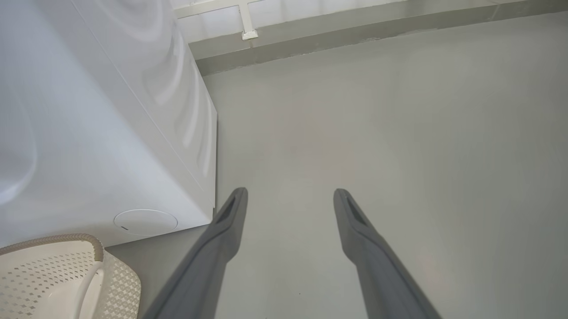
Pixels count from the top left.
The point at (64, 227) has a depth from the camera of 38.5cm.
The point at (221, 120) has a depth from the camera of 74.6cm.
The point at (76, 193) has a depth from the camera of 32.6cm.
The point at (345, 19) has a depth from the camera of 100.5cm.
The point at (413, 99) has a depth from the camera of 67.4cm.
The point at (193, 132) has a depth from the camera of 47.9cm.
